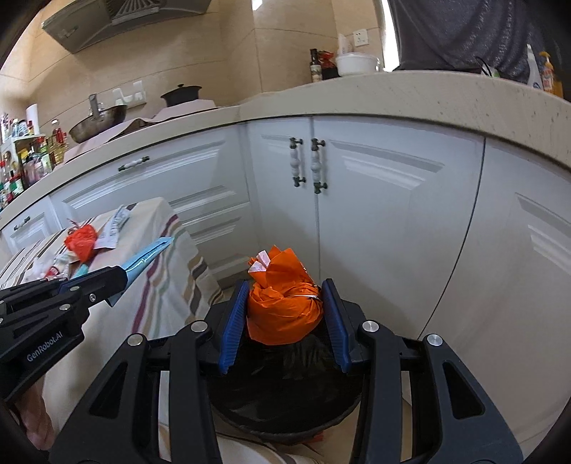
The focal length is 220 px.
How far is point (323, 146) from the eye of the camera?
418 millimetres

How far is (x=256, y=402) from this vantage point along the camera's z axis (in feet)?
0.972

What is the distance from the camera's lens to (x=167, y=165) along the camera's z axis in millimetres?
652

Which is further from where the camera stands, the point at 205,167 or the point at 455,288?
the point at 205,167

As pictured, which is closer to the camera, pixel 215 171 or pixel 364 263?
pixel 364 263

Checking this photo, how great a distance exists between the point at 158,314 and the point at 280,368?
0.829ft

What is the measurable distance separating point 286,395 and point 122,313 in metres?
0.301

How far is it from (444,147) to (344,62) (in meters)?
0.698

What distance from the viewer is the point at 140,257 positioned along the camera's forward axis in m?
0.148

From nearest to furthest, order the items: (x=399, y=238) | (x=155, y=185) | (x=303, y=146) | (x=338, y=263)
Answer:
(x=399, y=238) < (x=303, y=146) < (x=338, y=263) < (x=155, y=185)

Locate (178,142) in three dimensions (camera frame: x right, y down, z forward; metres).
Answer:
(-0.363, -0.297, 0.637)

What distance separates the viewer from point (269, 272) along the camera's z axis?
0.370 ft

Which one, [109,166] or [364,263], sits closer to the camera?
[364,263]

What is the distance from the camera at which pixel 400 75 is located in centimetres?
18.7

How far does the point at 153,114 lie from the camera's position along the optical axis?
94.1 centimetres

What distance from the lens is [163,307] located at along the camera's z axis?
0.299m

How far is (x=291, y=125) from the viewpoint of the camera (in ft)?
1.593

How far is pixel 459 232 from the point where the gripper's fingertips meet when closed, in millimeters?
250

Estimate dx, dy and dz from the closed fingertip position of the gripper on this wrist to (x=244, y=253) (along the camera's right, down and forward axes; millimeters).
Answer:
(-187, 65, 838)

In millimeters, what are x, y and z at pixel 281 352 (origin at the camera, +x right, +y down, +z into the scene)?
(-9, 251, 401)

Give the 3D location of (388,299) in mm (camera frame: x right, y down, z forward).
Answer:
(206, 140, 395)

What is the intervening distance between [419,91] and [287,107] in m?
0.317

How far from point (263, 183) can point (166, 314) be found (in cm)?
57.8

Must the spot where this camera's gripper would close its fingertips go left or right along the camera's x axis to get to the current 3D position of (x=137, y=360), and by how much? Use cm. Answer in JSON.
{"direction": "left", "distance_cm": 5.1}

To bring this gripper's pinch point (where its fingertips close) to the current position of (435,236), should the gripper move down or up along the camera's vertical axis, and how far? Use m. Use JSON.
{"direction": "up", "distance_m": 0.027}

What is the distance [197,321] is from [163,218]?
405 millimetres

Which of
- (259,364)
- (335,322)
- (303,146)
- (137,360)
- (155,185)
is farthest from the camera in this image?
(155,185)
